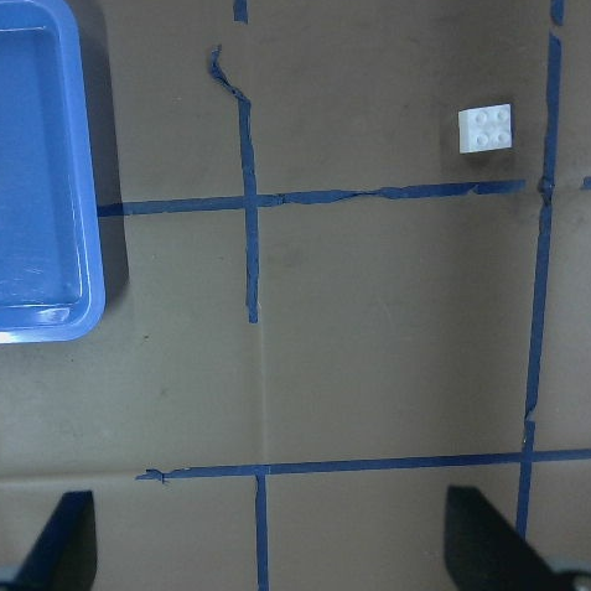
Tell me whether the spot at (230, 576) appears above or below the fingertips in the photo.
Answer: below
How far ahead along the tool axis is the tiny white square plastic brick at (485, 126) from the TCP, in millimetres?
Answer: approximately 283mm
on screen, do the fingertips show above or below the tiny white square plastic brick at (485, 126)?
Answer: below
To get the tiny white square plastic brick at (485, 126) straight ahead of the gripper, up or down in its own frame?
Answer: up
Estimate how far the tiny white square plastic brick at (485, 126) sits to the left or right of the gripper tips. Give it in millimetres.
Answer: right: 182mm
